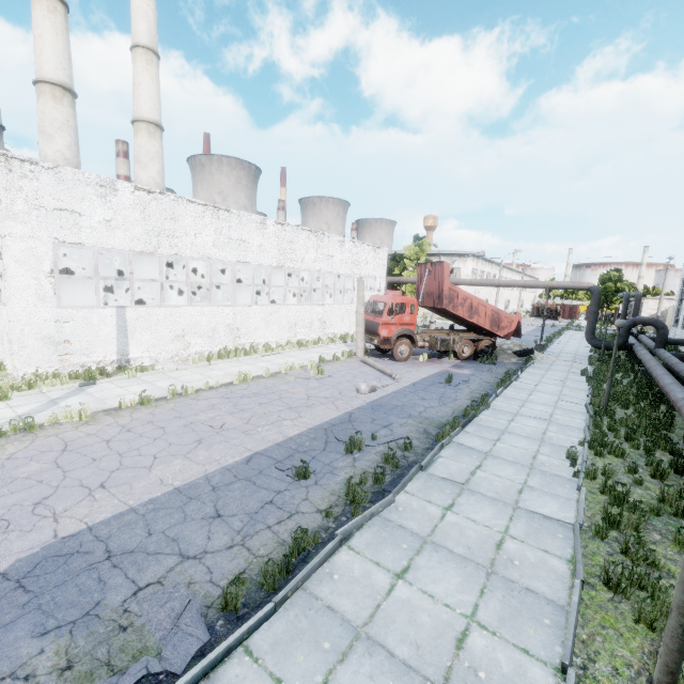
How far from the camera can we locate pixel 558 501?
6887mm

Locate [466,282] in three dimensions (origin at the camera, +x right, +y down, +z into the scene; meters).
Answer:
(10.57, -5.04, 29.05)

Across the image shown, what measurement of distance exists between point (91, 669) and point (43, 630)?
0.91m

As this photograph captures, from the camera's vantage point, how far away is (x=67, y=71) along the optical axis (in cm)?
2686

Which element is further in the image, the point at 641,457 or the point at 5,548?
the point at 641,457

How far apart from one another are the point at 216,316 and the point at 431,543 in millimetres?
16168

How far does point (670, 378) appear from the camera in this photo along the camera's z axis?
13.1 meters

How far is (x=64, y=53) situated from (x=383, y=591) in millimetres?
40354

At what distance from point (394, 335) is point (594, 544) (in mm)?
13952

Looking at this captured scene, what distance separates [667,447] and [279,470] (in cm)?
1069

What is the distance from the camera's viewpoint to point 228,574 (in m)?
4.83

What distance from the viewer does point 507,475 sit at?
26.0ft

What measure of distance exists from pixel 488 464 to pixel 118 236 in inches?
637

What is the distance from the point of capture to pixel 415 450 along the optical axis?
29.2ft

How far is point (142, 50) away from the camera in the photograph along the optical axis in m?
30.9

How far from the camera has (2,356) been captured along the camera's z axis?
1412cm

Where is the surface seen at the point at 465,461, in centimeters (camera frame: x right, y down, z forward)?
(305, 295, 846)

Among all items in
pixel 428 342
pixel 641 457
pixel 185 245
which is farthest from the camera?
pixel 428 342

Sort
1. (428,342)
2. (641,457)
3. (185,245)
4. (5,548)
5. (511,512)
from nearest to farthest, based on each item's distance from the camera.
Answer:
(5,548) < (511,512) < (641,457) < (185,245) < (428,342)

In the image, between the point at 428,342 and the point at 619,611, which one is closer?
the point at 619,611

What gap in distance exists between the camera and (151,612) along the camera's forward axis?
4.20m

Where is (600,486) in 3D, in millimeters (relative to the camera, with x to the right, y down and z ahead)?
(5486, 3078, 7270)

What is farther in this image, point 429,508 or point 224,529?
point 429,508
